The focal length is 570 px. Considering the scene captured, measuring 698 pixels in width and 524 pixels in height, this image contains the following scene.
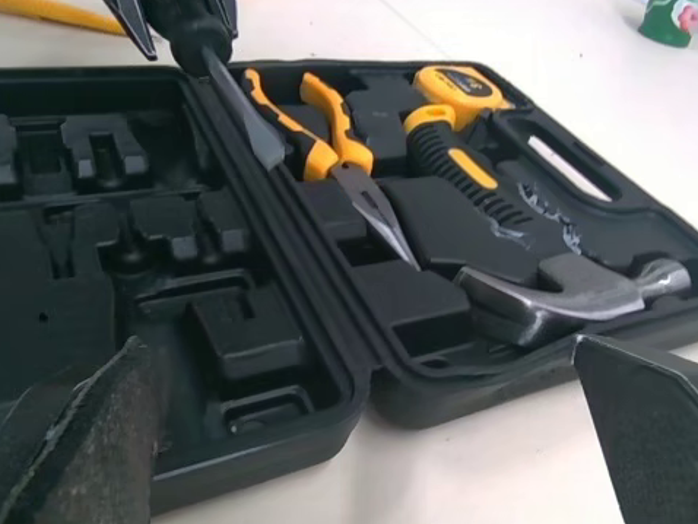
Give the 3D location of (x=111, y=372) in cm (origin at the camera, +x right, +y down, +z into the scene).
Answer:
(-3.3, 1.5, 7.7)

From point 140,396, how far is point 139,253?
13.9 centimetres

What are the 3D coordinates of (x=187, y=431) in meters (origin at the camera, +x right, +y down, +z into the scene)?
(-0.048, 0.050, 0.167)

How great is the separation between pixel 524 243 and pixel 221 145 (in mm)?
140

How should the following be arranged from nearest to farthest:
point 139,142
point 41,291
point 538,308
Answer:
point 41,291 < point 538,308 < point 139,142

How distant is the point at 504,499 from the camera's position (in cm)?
18.0

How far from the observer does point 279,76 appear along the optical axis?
32.6 cm

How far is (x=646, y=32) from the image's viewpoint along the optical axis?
2.062 feet

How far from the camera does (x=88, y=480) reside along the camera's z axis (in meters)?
0.063

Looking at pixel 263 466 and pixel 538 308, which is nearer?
pixel 263 466

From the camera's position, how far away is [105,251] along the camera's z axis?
20.6cm

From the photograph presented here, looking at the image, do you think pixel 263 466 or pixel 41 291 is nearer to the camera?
pixel 263 466

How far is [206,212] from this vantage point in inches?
9.02

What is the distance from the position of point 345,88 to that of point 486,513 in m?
0.253

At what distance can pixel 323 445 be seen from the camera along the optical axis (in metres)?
0.162

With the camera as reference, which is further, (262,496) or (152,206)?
(152,206)

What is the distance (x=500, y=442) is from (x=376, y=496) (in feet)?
0.167

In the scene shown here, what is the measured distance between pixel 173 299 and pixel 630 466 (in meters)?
0.163

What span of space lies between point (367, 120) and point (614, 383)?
23.6 cm

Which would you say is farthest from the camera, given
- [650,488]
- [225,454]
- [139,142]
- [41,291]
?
[139,142]

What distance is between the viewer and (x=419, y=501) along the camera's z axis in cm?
17.5

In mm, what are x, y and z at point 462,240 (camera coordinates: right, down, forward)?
(47, -9, 240)

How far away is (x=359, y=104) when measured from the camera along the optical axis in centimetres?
31.6
